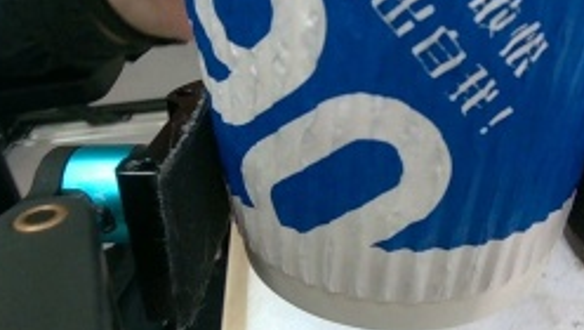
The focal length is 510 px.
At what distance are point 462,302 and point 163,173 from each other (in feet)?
0.176

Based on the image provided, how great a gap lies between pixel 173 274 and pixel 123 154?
2.2 centimetres

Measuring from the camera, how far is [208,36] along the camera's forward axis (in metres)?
0.075

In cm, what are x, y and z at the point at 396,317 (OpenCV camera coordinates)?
(1.8, 2.6, 8.8)

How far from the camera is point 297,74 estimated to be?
69mm

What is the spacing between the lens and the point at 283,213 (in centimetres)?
8.3

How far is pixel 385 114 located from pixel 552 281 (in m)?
0.214

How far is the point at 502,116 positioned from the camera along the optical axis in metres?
0.067

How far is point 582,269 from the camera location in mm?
239

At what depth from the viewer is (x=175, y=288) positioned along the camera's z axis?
3.30 inches

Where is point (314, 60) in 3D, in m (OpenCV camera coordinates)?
(0.003, -0.014, 0.067)

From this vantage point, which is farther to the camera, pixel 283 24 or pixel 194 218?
pixel 194 218

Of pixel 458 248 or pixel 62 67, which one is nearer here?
pixel 458 248

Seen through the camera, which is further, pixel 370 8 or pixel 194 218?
pixel 194 218

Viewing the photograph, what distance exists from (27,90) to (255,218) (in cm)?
31.8

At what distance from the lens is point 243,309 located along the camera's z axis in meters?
0.265

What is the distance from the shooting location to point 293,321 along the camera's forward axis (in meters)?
0.252

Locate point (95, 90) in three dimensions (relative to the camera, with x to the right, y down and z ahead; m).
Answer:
(-0.131, -0.050, 0.358)

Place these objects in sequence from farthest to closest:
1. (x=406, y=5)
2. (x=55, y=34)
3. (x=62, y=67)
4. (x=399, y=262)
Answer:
1. (x=62, y=67)
2. (x=55, y=34)
3. (x=399, y=262)
4. (x=406, y=5)

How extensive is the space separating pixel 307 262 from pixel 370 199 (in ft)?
0.060

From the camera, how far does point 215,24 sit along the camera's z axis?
0.072 m

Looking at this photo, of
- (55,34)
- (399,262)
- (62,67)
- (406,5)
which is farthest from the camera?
(62,67)

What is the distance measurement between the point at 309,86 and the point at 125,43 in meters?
0.230
